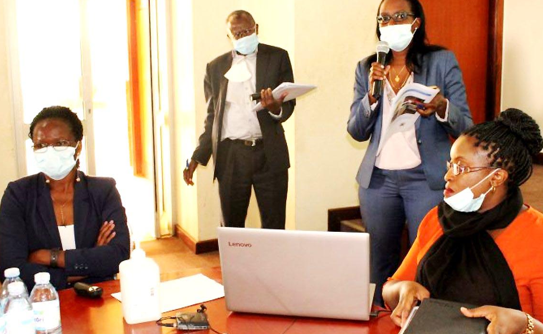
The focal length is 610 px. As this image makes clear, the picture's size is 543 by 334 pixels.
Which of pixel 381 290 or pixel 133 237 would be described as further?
pixel 381 290

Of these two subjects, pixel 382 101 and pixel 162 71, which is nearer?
pixel 382 101

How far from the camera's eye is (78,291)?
1.74m

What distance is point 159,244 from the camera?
470 centimetres

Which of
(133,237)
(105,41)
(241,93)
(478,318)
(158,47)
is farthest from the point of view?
(105,41)

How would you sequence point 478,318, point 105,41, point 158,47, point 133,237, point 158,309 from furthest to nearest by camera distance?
1. point 105,41
2. point 158,47
3. point 133,237
4. point 158,309
5. point 478,318

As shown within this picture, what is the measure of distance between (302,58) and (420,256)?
2166 millimetres

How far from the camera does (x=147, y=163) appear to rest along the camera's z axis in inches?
212

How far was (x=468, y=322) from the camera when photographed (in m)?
1.31

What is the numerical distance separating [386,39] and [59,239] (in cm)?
145

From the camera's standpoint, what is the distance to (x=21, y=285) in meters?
1.38

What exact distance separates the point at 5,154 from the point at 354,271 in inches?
124

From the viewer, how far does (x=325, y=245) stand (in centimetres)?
146

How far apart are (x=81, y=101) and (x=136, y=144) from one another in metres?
1.15

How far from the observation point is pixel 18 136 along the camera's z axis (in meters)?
3.99

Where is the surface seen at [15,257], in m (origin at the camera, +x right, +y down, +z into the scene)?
(-0.85, 0.30, 2.05)

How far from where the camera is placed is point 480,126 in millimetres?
1593

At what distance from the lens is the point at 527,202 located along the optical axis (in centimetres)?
399

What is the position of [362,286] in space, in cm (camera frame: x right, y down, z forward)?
(22, 29, 148)

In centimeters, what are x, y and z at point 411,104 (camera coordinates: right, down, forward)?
(52, -23, 228)

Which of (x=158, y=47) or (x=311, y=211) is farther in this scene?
(x=158, y=47)

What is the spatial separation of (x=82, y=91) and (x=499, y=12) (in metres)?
3.24

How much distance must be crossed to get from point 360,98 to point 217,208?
2151 millimetres
